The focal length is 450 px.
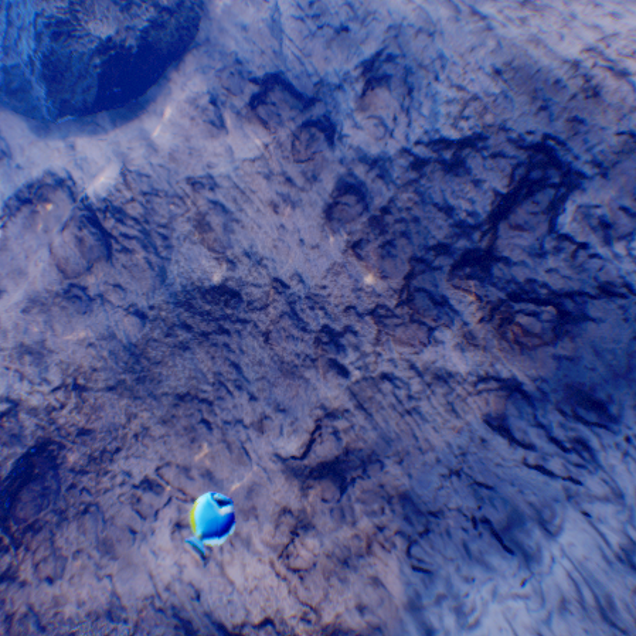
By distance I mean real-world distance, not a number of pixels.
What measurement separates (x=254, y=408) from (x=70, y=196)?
10.2ft

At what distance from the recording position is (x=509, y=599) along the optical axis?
377 cm

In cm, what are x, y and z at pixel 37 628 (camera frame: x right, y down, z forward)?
(-234, 257, 368)

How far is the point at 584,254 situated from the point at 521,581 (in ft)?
8.88

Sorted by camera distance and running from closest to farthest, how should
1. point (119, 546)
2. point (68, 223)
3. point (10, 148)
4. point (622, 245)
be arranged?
point (622, 245) → point (119, 546) → point (68, 223) → point (10, 148)

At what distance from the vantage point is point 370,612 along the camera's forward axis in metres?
3.97

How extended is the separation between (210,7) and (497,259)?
14.7ft

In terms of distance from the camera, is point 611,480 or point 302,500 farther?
point 302,500

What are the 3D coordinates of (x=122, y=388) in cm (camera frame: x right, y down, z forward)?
(-203, 73, 457)

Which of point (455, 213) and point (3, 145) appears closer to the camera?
point (455, 213)

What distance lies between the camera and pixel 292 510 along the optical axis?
4306 mm

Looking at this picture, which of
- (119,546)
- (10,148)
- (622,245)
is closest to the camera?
(622,245)

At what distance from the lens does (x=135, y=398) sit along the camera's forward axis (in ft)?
15.1

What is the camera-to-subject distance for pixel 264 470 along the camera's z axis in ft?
14.6

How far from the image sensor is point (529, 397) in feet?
13.8

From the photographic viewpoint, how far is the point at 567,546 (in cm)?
381

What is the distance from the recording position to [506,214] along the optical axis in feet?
13.8

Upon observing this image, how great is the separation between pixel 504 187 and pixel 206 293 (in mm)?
2991

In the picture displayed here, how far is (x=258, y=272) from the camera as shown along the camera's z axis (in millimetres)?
4633

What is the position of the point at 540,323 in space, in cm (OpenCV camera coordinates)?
(194, 4, 415)

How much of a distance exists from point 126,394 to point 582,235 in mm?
4474

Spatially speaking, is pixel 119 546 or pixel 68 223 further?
pixel 68 223

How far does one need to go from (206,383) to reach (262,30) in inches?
156
